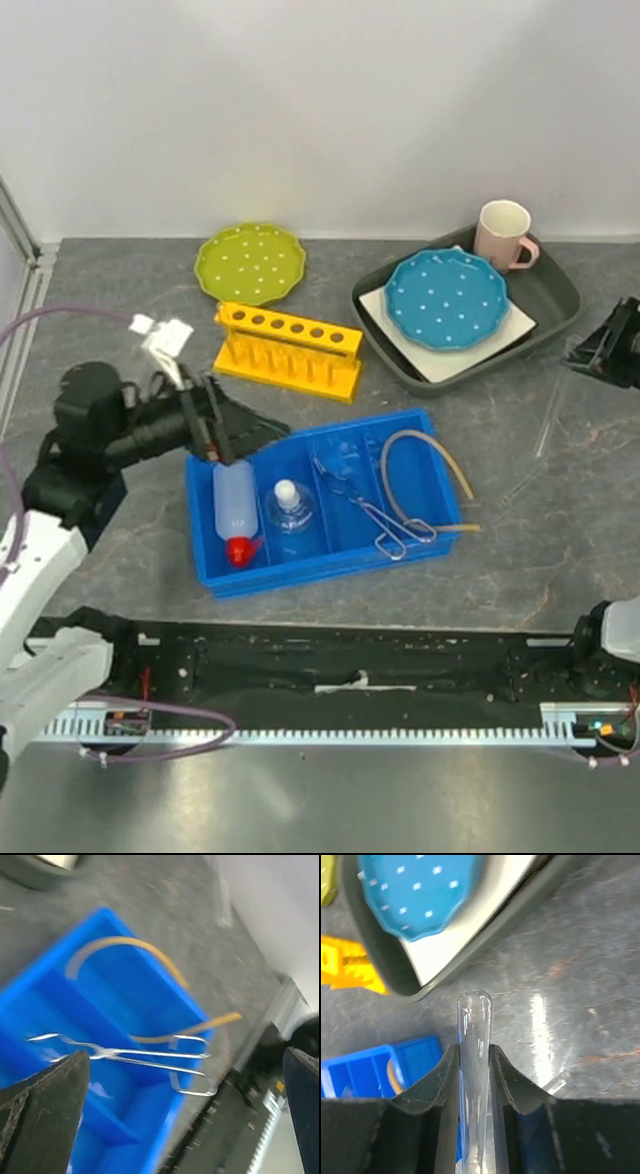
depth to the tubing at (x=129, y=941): 15.0 in.
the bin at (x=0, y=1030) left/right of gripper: Left.
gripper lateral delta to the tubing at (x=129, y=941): 2.5 in left.
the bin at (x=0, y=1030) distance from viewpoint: 11.3 in.
